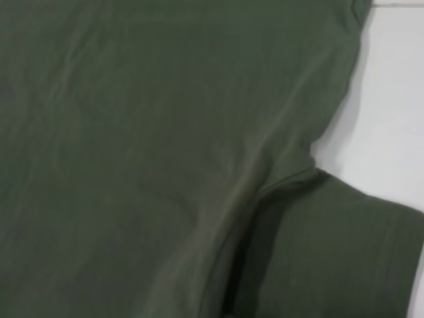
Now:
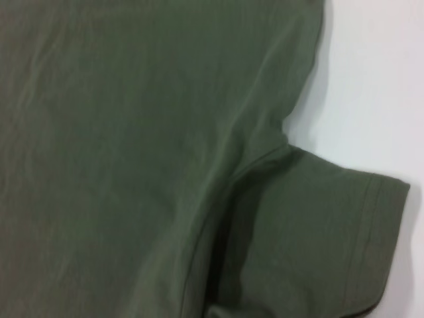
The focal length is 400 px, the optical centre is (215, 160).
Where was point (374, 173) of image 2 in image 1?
[399, 205]
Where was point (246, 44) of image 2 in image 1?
[280, 64]
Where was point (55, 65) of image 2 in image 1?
[88, 64]
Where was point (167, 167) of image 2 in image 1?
[192, 176]
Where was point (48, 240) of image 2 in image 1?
[67, 235]
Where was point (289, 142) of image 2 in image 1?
[316, 165]
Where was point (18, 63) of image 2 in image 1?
[51, 58]
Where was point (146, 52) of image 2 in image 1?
[179, 61]
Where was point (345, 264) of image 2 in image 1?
[364, 291]
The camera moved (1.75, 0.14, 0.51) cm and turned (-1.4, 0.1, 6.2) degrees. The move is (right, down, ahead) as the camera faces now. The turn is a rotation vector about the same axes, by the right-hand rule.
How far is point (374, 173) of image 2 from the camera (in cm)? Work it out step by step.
In image 1: (399, 205)
Lens distortion: small
Corrected for the turn = (399, 205) rotated by (1.4, -0.1, -6.2) degrees = (401, 175)
Shift in x = 401 - 374 = 27 px
Pixels from centre = 401 - 215 = 186 px
Depth = (focal length × move right - pixels from centre × move ahead) / shift = (400 × 1.75 - 186 × 0.51) / 27 = (700 - 94.86) / 27 = 605.14 / 27 = 22.4 cm
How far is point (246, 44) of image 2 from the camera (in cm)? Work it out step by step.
In image 1: (280, 64)
Lens distortion: small
Corrected for the turn = (280, 64) rotated by (1.4, -0.1, -6.2) degrees = (268, 47)
Shift in x = 268 - 246 = 22 px
Pixels from centre = 268 - 215 = 53 px
Depth = (focal length × move right - pixels from centre × move ahead) / shift = (400 × 1.75 - 53 × 0.51) / 22 = (700 - 27.03) / 22 = 672.97 / 22 = 30.6 cm
